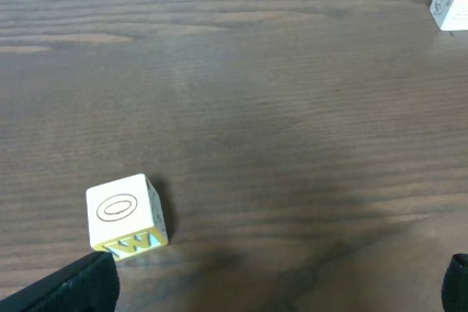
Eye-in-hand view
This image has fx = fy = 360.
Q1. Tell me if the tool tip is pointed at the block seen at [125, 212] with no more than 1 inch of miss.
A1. no

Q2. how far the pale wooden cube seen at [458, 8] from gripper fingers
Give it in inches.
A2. 10.4

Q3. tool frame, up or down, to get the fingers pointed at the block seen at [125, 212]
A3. down

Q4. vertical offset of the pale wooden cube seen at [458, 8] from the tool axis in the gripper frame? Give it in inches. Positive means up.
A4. 1.9

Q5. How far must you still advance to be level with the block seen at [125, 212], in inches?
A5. 2.6

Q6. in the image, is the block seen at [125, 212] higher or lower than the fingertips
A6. higher

